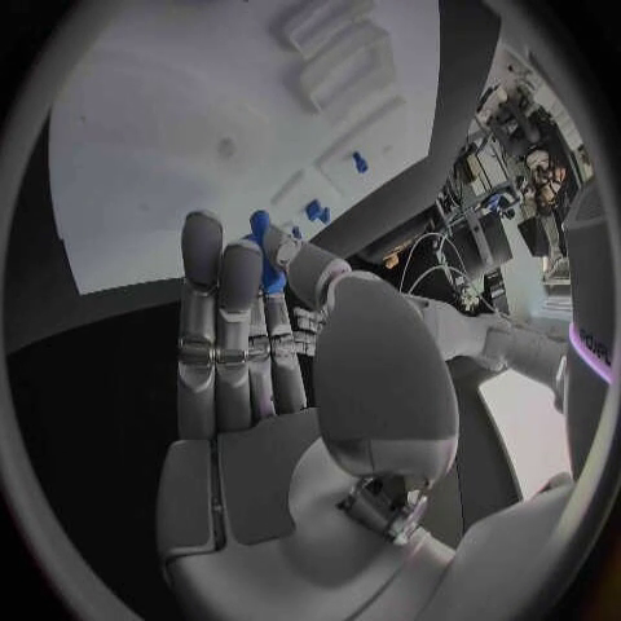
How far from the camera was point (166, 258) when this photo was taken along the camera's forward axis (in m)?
0.172

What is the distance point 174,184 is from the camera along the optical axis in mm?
102

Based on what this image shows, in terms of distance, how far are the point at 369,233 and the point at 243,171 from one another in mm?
498

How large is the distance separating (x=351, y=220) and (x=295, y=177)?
24.5 centimetres

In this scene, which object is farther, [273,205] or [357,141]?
[273,205]

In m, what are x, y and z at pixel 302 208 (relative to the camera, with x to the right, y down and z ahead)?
(-0.005, -0.118, 0.239)

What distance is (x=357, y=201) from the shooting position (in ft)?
0.960

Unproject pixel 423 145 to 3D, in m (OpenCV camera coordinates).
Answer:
(0.183, -0.204, 0.186)

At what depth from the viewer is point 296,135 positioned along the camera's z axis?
0.124m

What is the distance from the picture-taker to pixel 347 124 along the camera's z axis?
0.424 ft

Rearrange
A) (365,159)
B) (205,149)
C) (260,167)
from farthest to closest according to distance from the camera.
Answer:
1. (365,159)
2. (260,167)
3. (205,149)

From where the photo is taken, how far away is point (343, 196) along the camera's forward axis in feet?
0.837

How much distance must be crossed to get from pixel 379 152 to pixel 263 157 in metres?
0.151

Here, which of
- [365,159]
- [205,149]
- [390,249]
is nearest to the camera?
[205,149]

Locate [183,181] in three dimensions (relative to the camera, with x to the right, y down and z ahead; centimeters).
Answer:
(-9.9, -8.3, 10.6)

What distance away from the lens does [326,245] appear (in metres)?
0.461

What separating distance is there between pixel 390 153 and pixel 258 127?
0.184m

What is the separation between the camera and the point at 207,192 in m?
0.132

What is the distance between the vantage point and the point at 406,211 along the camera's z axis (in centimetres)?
47.7

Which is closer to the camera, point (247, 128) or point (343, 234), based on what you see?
point (247, 128)

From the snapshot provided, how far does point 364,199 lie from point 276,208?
0.194 meters

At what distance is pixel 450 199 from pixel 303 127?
211.7 centimetres

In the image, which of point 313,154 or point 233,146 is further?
point 313,154
